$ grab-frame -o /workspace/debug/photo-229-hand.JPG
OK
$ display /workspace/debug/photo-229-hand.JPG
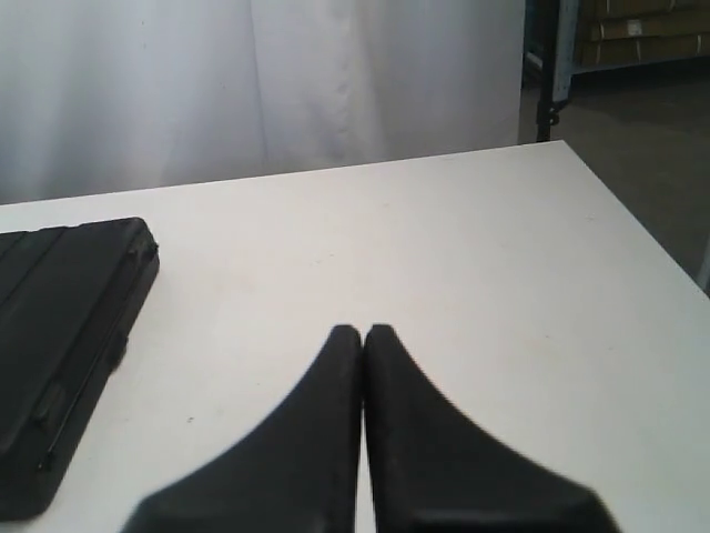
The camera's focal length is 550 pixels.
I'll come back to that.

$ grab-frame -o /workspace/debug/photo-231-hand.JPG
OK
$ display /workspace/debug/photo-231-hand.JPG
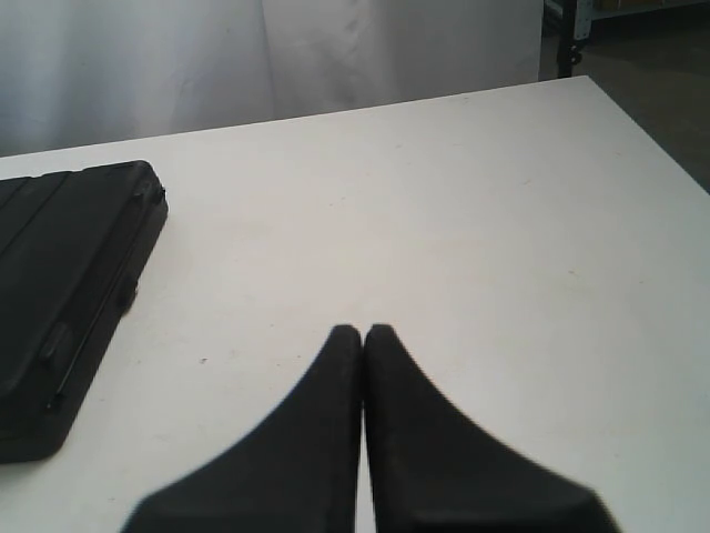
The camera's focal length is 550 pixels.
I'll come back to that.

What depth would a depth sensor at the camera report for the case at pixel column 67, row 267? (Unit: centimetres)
36.4 cm
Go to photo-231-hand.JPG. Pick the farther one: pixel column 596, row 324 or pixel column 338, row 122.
Pixel column 338, row 122
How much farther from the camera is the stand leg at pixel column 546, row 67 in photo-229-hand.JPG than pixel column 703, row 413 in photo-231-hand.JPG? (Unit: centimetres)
63.5 cm
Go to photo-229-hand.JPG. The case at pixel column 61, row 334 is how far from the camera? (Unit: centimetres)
36.7 cm
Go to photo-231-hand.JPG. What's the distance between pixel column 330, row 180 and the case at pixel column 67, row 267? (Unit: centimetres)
24.9 cm
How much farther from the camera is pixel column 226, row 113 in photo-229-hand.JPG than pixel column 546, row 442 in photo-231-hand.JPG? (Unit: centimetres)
51.9 cm
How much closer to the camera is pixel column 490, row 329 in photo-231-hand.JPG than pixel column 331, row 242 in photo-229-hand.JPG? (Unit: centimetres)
18.8 cm
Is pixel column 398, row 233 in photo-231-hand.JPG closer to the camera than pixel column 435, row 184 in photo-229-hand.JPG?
Yes
